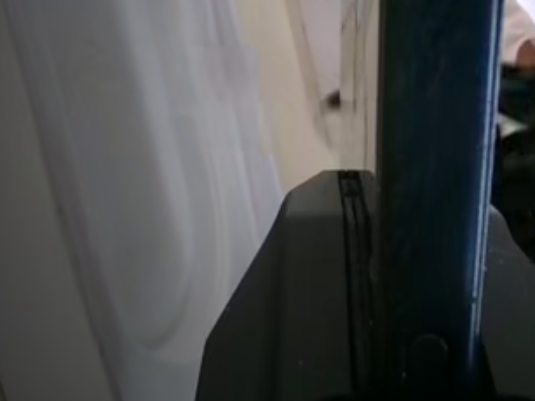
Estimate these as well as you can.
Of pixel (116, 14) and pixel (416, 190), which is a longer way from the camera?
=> pixel (116, 14)
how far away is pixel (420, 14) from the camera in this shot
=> 5.5 cm
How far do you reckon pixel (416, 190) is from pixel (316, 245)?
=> 1.8 cm
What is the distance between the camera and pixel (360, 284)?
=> 6.9 cm
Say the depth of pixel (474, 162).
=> 5.6 cm
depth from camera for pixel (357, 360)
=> 6.3 cm
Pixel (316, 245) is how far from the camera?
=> 7.2 cm
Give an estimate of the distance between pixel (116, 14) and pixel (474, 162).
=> 14.8 cm
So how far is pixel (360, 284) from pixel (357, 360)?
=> 0.9 cm
